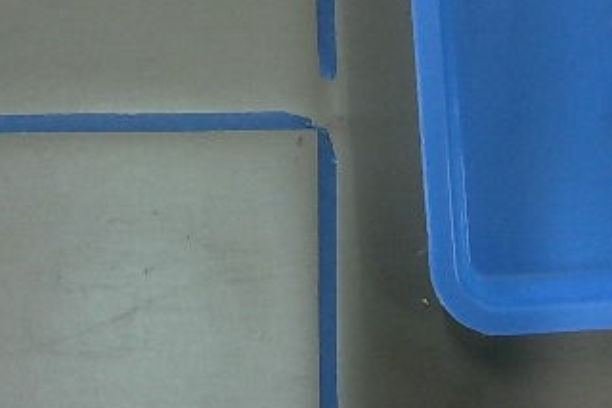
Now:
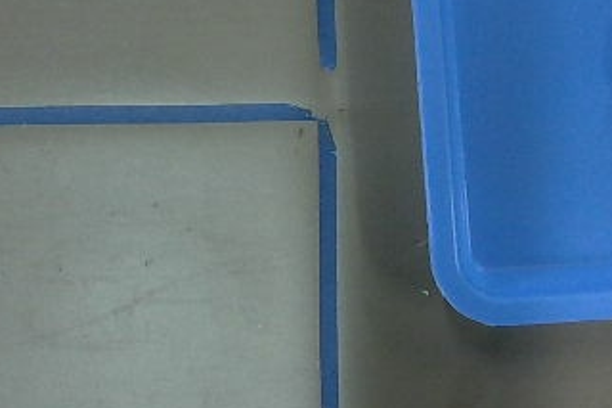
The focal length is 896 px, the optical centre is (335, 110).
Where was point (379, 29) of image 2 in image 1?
[379, 38]
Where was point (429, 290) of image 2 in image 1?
[428, 299]
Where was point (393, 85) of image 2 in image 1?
[392, 94]
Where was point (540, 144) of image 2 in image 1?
[539, 153]
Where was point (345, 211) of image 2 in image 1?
[344, 220]
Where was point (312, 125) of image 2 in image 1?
[312, 134]
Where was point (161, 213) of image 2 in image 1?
[161, 221]
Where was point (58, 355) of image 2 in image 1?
[57, 363]
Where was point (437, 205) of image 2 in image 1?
[436, 215]
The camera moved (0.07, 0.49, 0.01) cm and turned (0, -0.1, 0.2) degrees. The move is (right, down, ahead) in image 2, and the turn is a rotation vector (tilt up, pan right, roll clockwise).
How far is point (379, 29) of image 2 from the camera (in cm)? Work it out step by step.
Match in image 1: (379, 38)
Lens distortion: small
With the camera's turn undone = (379, 38) rotated by (0, 0.1, -0.2) degrees = (380, 38)
Shift in y = 38 - 29 = 9 px, too small to triangulate
Depth by eye ~ 48.1 cm
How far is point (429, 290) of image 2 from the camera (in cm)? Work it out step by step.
Match in image 1: (428, 299)
Lens distortion: small
With the camera's turn undone = (428, 299) rotated by (0, 0.1, -0.2) degrees = (430, 299)
Shift in y = 299 - 290 = 9 px, too small to triangulate
Depth by eye ~ 49.2 cm
